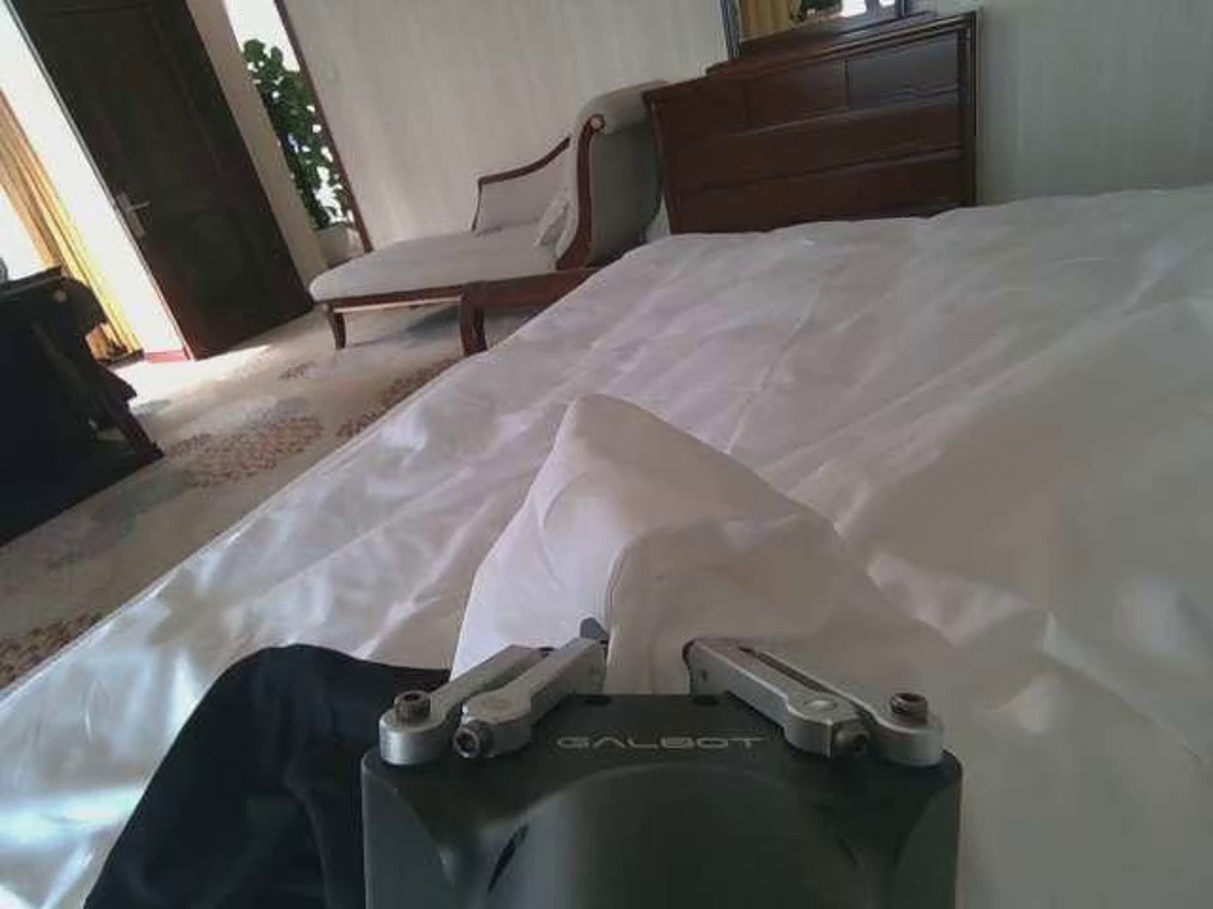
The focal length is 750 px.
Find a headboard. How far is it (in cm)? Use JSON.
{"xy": [857, 124], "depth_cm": 255.8}
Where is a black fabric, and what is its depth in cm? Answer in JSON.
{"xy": [247, 819], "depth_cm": 39.2}
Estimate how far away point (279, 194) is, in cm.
468.3
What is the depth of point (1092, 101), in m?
2.609
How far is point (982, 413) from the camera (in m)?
0.370
